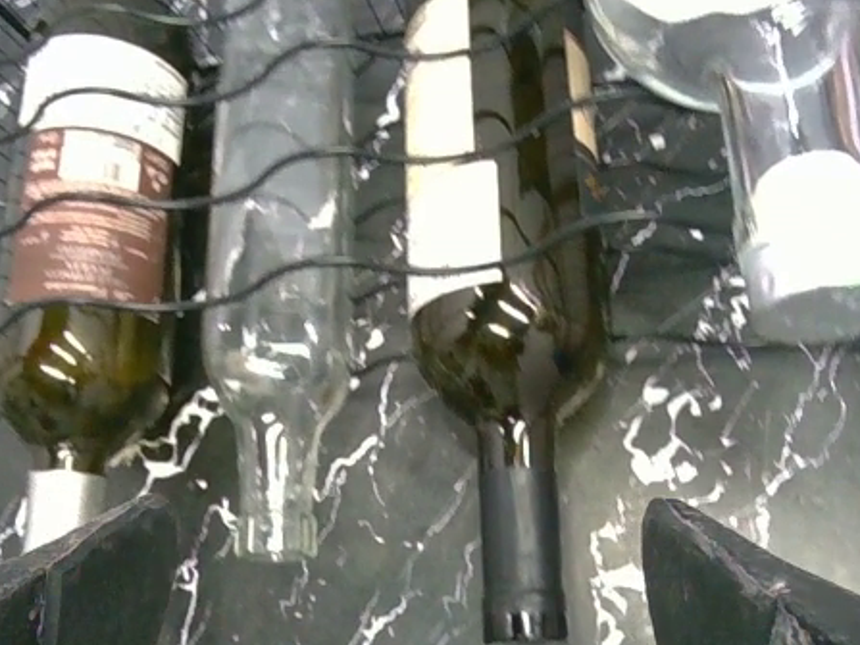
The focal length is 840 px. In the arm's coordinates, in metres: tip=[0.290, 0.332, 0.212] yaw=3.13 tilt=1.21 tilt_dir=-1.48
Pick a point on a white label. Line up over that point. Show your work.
White label: at (81, 62)
Going straight down, the gripper lands at: (525, 599)
Gap right in the picture ≈ -0.178 m
Gap up in the picture ≈ 0.229 m
Picture right, in the arm's axes = (cos(yaw), sin(yaw)) = (cos(3.13), sin(3.13)) = (-1.000, 0.012)
Picture up, in the arm's axes = (-sin(yaw), cos(yaw)) = (-0.012, -1.000)
Move = gap right × picture right + gap up × picture up = -0.178 × (-1.000, 0.012) + 0.229 × (-0.012, -1.000) = (0.175, -0.231) m
Target = tip + move = (0.290, 0.332) + (0.175, -0.231) = (0.465, 0.101) m
Length of the move = √(0.175² + (-0.231)²) = 0.290 m
Already lined up (within 0.02 m)? 0.290 ≥ 0.02, so no
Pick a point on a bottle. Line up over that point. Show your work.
Bottle: at (510, 334)
Going straight down, the gripper lands at: (525, 599)
Gap right in the picture ≈ 0.001 m
Gap up in the picture ≈ 0.089 m
Picture right, in the arm's axes = (cos(yaw), sin(yaw)) = (cos(3.13), sin(3.13)) = (-1.000, 0.012)
Picture up, in the arm's axes = (-sin(yaw), cos(yaw)) = (-0.012, -1.000)
Move = gap right × picture right + gap up × picture up = 0.001 × (-1.000, 0.012) + 0.089 × (-0.012, -1.000) = (-0.002, -0.089) m
Target = tip + move = (0.290, 0.332) + (-0.002, -0.089) = (0.288, 0.243) m
Length of the move = √((-0.002)² + (-0.089)²) = 0.089 m
Already lined up (within 0.02 m)? 0.089 ≥ 0.02, so no
